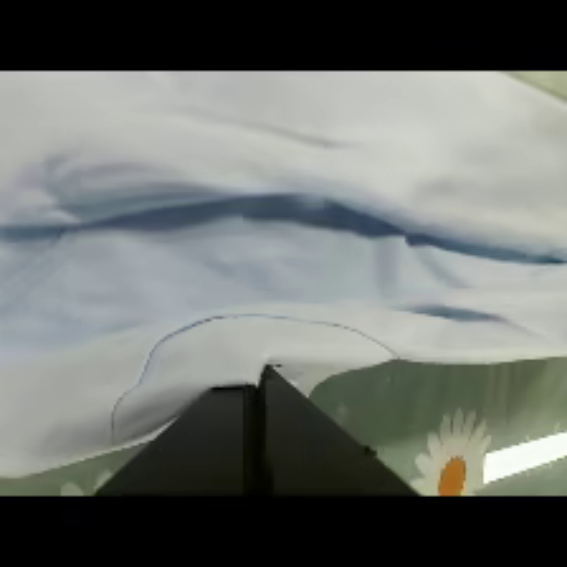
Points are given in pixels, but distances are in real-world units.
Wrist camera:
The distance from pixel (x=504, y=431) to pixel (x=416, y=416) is 13.5 cm.
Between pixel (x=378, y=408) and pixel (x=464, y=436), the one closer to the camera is pixel (x=378, y=408).
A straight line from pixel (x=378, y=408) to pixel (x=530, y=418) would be 22.3 cm long.
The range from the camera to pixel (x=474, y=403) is 51.1 cm.
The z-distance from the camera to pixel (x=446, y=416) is 48.7 cm.
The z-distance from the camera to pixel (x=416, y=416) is 46.2 cm.
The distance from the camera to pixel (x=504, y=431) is 54.7 cm.
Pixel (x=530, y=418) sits 57.4 cm from the camera.
